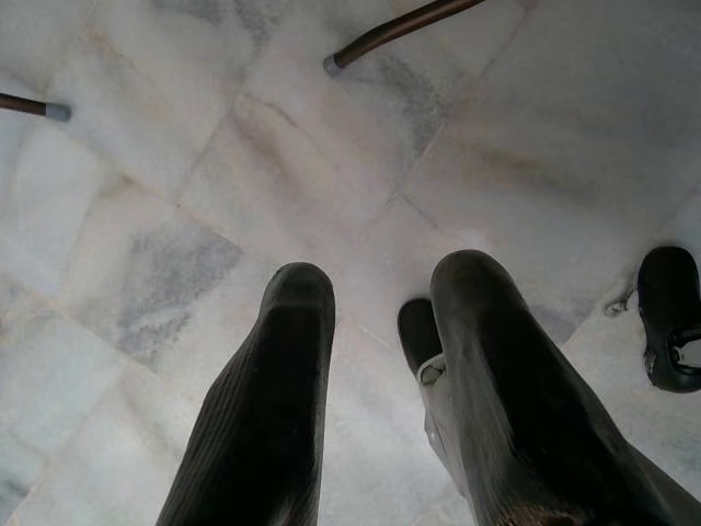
how far away is the pale tiled floor at (x=220, y=164) from the camera in this shot
A. 30.7 cm
B. 14.0 cm
C. 67.2 cm
C. 67.2 cm
How far off is the surface at (x=451, y=164) from whoever took this picture?
A. 63.1 cm
B. 38.6 cm
A. 63.1 cm
Is the surface at (x=126, y=138) less than 31 cm out from the lens?
A. Yes
B. No
B. No
How far from the camera would you say the surface at (x=78, y=100) is?
A. 13.6 cm
B. 70.2 cm
C. 40.7 cm
D. 23.6 cm
B. 70.2 cm
Give me the range from the camera to the surface at (x=595, y=358).
A. 38.1 cm
B. 14.4 cm
C. 61.8 cm
D. 23.5 cm
C. 61.8 cm
Roughly how far is the surface at (x=78, y=100) from the pale tiled floor at (x=220, y=164) in the actual scene?
A. 26.4 cm
B. 12.8 cm
A. 26.4 cm
What's the camera depth reading for the surface at (x=533, y=218)?
A. 6.3 cm
B. 28.9 cm
C. 62.0 cm
D. 13.4 cm
C. 62.0 cm
